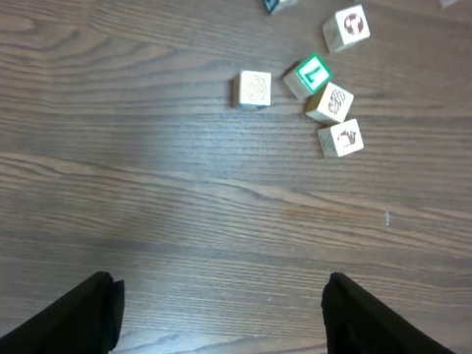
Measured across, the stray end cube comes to 40 mm.
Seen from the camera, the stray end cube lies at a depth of 314 mm.
